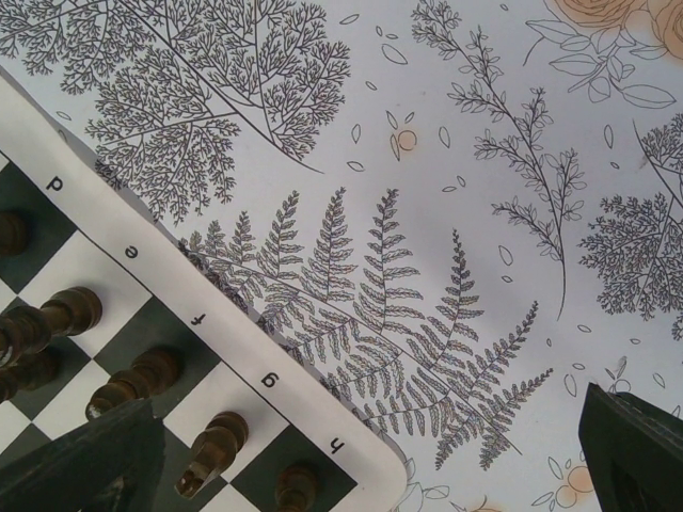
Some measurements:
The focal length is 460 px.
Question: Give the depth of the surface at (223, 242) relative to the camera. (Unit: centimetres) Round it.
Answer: 18 cm.

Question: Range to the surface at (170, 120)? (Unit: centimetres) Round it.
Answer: 18 cm.

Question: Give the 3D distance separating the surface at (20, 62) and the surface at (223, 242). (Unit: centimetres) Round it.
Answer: 10 cm.

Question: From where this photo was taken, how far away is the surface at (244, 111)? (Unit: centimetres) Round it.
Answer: 18 cm.

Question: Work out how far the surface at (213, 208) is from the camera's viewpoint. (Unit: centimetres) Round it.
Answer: 18 cm.

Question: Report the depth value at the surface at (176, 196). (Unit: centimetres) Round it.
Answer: 18 cm.

